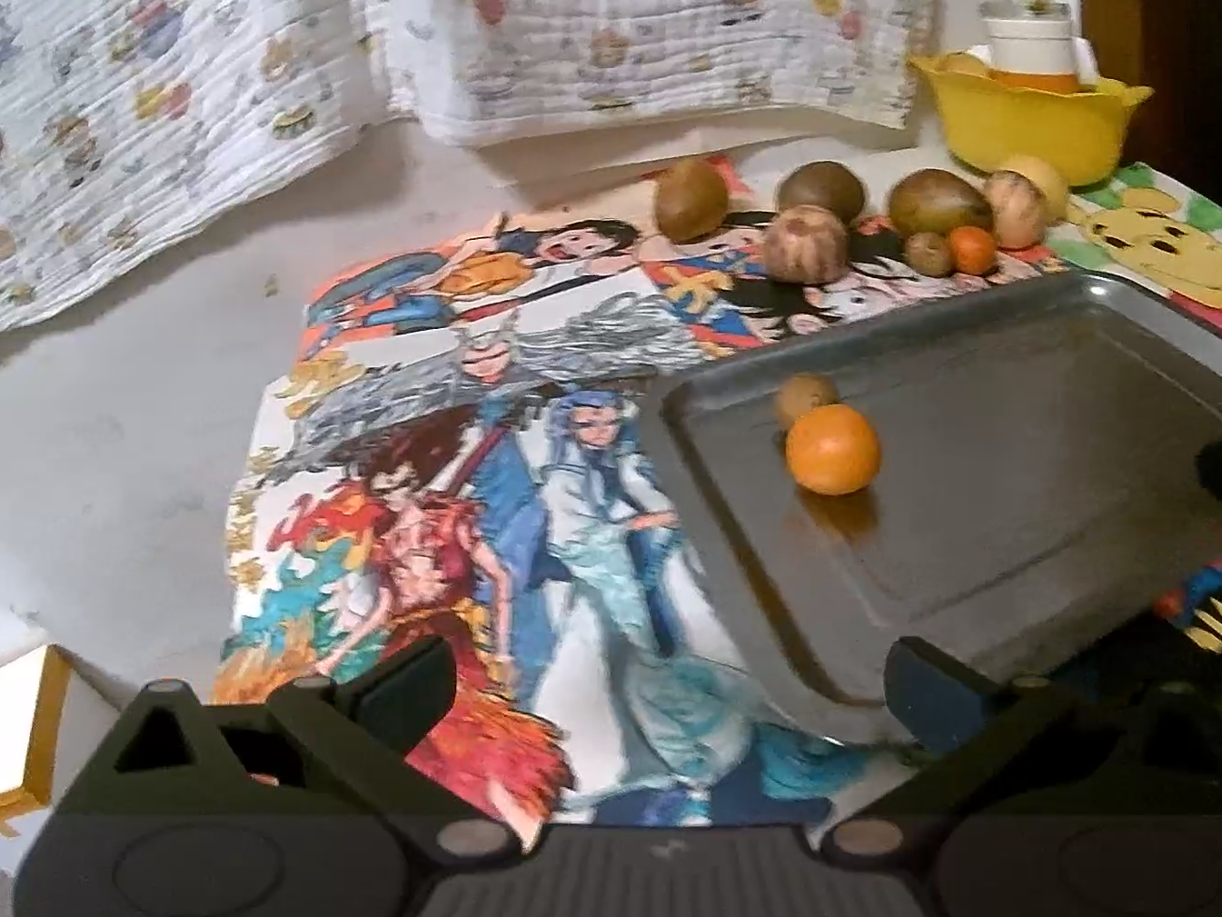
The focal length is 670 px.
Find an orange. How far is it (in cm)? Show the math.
Pixel: (833, 453)
Edges: (790, 472), (873, 430)
Size in the image = √((873 - 790)² + (472 - 430)²) = 93 px
True size ≈ 3.5 cm
Distance = focal length × true size / size in the image = 670 × 3.5 / 93 = 25.2 cm
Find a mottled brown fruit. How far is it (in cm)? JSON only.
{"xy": [691, 194], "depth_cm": 43.4}
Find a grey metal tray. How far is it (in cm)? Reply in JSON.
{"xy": [1035, 502], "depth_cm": 23.1}
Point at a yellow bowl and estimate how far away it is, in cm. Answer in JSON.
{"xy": [989, 121], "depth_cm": 44.4}
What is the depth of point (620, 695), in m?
0.202
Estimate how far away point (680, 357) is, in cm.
33.9
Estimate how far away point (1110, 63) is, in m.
0.462
